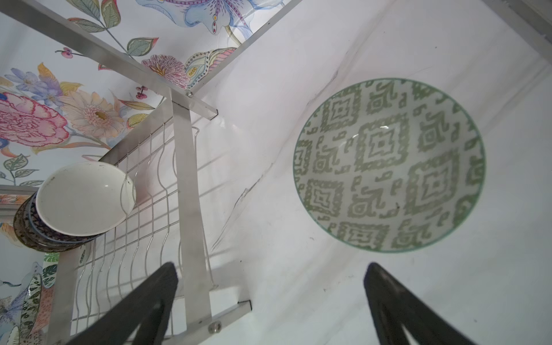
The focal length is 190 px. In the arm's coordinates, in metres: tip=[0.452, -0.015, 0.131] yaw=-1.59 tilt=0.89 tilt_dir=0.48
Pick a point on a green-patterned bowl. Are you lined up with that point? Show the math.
Green-patterned bowl: at (389, 155)
Where the gripper would land if lowered straight down: (330, 251)
Error right in the image ~ 0.063 m
Error up in the image ~ 0.083 m
Image right, in the arm's axes = (cos(yaw), sin(yaw)) = (cos(-1.59), sin(-1.59)) = (-0.019, -1.000)
Image up, in the arm's axes = (-sin(yaw), cos(yaw)) = (1.000, -0.019)
Move = error right * image right + error up * image up = 0.063 * (-0.019, -1.000) + 0.083 * (1.000, -0.019) = (0.082, -0.065) m
Goal = tip + move = (0.452, -0.015) + (0.082, -0.065) = (0.534, -0.080) m
Length of the move = sqrt(0.082**2 + (-0.065)**2) = 0.105 m
Lined up (within 0.02 m)? 0.105 >= 0.02, so no
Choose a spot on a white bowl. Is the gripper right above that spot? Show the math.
White bowl: at (85, 201)
Where the gripper would land if lowered straight down: (330, 251)
Error right in the image ~ -0.358 m
Error up in the image ~ 0.053 m
Image right, in the arm's axes = (cos(yaw), sin(yaw)) = (cos(-1.59), sin(-1.59)) = (-0.019, -1.000)
Image up, in the arm's axes = (-sin(yaw), cos(yaw)) = (1.000, -0.019)
Move = error right * image right + error up * image up = -0.358 * (-0.019, -1.000) + 0.053 * (1.000, -0.019) = (0.060, 0.357) m
Goal = tip + move = (0.452, -0.015) + (0.060, 0.357) = (0.512, 0.342) m
Length of the move = sqrt(0.060**2 + 0.357**2) = 0.362 m
Lined up (within 0.02 m)? 0.362 >= 0.02, so no
